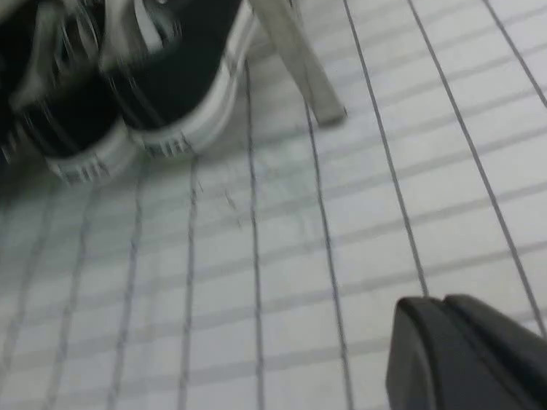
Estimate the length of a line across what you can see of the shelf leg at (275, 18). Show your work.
Real size: about 2.2 cm
Opposite edges: (261, 27), (294, 8)
Size in the image = sqrt((294 - 261)^2 + (27 - 8)^2) = 38 px
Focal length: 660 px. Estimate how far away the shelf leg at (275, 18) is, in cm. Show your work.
Depth = focal length * real size / size in the image = 660 * 2.2 / 38 = 38.2 cm
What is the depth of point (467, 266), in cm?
34.1
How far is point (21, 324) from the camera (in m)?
0.464
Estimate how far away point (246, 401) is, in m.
0.350
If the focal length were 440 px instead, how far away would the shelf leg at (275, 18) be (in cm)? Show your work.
Depth = focal length * real size / size in the image = 440 * 2.2 / 38 = 25.5 cm
